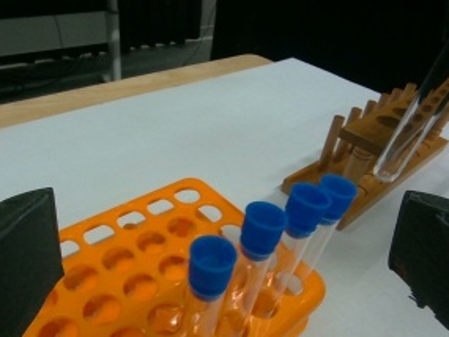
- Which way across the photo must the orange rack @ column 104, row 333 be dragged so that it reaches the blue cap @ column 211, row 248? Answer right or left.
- Right
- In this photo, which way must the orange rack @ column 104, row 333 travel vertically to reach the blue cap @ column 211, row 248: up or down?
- Up
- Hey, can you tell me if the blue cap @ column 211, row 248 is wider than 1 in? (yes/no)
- No
